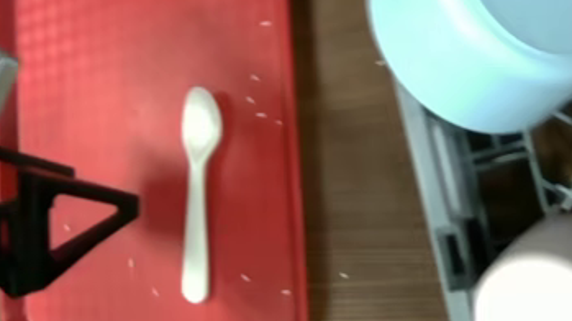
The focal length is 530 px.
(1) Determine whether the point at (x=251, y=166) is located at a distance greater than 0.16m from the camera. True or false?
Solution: true
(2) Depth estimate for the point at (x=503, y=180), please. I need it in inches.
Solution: 12.1in
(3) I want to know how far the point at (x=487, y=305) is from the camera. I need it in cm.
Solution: 21.6cm
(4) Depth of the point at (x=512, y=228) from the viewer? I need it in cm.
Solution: 30.4cm
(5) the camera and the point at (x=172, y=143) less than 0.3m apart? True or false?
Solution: false
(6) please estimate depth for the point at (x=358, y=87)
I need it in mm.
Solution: 359mm
